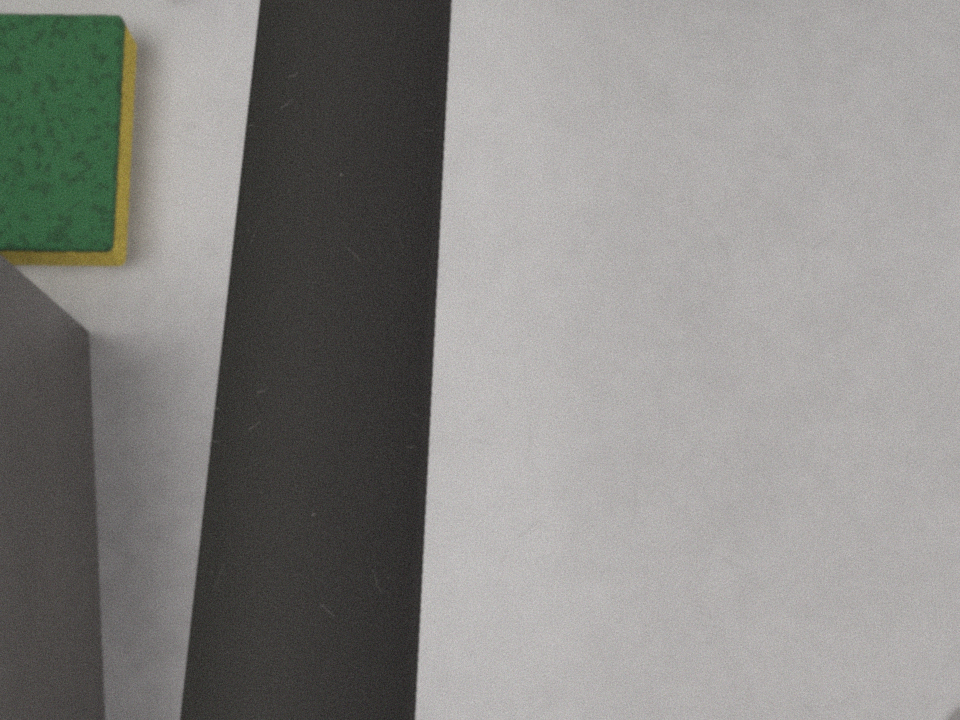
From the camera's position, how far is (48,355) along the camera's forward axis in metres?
0.647

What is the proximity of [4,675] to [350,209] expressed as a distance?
0.959ft

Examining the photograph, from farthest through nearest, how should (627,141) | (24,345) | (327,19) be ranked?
(627,141) → (24,345) → (327,19)

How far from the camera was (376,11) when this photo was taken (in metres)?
0.350

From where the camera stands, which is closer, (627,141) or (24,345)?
(24,345)

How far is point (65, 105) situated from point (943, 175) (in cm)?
39.4

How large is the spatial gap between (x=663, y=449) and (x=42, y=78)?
0.317 metres

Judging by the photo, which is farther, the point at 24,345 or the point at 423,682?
the point at 423,682

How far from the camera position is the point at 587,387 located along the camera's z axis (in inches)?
28.42

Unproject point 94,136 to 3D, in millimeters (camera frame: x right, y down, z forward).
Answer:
(-168, -97, 708)

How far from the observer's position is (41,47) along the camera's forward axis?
0.715m

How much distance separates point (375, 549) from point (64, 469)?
15.13 inches

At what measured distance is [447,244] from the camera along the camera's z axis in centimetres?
73.3

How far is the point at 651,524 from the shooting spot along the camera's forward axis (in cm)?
71.1

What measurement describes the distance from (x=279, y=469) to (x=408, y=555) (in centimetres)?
3.0

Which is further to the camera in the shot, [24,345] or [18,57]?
[18,57]

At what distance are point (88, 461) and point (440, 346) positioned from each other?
16.1cm

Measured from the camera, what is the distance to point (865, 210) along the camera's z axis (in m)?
0.738

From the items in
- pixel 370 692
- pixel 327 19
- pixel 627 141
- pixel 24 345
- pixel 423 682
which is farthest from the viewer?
pixel 627 141

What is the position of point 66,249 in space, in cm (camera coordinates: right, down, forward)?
(-17.8, -4.7, 70.0)

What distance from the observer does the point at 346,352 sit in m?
0.316

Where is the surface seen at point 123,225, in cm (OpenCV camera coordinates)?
(-15.8, -6.0, 72.3)

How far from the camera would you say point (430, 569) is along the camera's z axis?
2.318 ft
